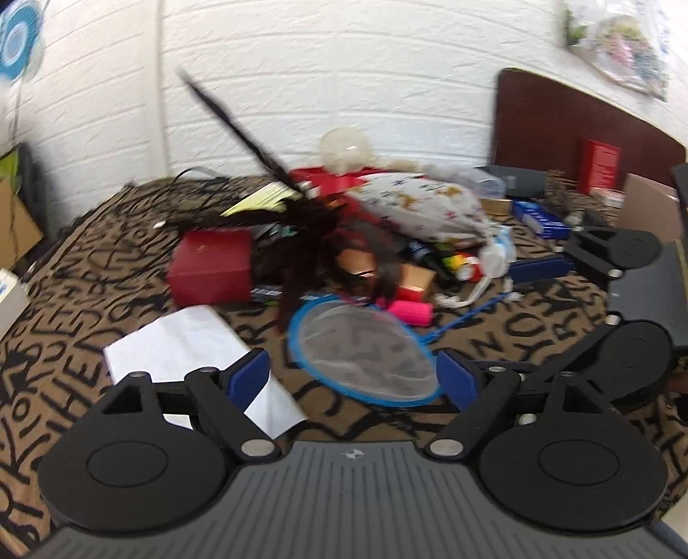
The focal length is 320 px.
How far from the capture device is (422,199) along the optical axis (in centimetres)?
27.3

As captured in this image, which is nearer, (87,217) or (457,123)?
(87,217)

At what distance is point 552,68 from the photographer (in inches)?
17.96

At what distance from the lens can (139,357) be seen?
18.1 cm

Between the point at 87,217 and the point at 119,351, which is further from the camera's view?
the point at 87,217

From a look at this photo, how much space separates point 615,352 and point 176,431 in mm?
177

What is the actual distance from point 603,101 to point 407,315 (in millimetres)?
736

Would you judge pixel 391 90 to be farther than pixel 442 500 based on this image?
Yes

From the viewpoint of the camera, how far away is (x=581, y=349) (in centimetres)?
13.2

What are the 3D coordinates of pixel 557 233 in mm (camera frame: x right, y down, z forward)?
(265, -68, 359)

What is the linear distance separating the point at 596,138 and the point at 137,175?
0.962 meters

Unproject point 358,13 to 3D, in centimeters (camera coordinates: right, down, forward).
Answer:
(0.8, -44.5, 39.1)

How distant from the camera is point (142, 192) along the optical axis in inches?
17.59

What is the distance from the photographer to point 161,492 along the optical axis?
42 millimetres

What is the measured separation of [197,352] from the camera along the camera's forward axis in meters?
0.190

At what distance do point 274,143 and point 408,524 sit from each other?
1.834 feet

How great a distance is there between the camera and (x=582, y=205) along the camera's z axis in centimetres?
49.5

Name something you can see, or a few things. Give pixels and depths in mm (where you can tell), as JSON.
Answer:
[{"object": "white paper", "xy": [194, 340], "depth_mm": 198}, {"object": "red box", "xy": [211, 265], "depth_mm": 224}, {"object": "cardboard container", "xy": [649, 207]}, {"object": "blue hand net", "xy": [366, 348]}]
